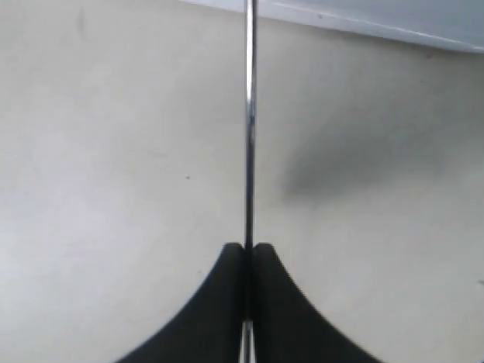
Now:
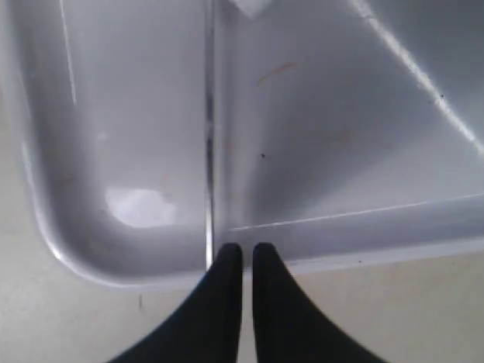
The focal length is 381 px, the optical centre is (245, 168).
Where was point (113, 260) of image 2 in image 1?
out of view
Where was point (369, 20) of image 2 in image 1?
out of view
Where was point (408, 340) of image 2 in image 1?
[361, 166]
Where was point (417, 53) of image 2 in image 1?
out of view
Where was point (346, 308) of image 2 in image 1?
[300, 102]
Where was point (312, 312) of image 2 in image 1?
on the gripper
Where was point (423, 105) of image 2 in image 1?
out of view
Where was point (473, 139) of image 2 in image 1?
out of view
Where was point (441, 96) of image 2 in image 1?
out of view
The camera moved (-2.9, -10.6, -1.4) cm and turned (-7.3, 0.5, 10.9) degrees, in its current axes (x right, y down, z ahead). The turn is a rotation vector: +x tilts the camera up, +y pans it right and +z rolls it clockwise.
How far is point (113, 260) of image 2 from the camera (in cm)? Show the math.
Same point in image 1: out of view, so can't triangulate
Depth ≈ 12.7 cm
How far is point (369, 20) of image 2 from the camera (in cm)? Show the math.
Same point in image 1: out of view, so can't triangulate
Depth ≈ 12.2 cm
